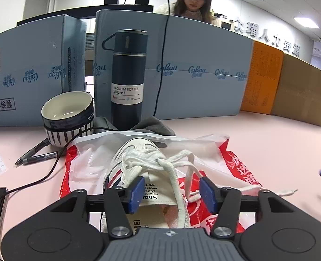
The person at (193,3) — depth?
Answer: ~873 mm
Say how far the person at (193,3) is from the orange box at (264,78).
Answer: ~689 mm
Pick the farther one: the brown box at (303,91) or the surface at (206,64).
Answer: the brown box at (303,91)
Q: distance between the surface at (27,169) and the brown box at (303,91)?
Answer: ~1000 mm
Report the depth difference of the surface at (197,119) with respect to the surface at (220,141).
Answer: ~176 mm
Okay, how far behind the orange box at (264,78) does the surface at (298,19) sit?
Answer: ~2294 mm
